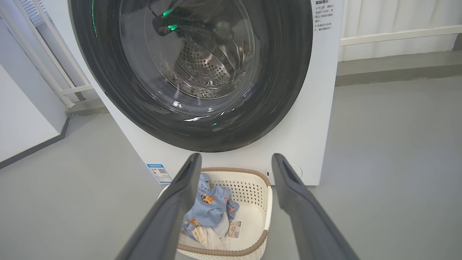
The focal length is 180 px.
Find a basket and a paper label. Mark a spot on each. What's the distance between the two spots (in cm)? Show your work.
Basket: at (247, 184), depth ≈ 50.2 cm
Paper label: at (236, 223), depth ≈ 49.5 cm
Gap across the image ≈ 11.1 cm
Depth gap = 50.2 - 49.5 = 0.7 cm
Straight-line distance = √(gap across the image² + depth gap²) = √(11.1² + 0.7²) = 11.1 cm
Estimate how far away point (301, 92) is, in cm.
36.3
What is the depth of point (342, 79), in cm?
100.7
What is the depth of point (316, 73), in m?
0.337
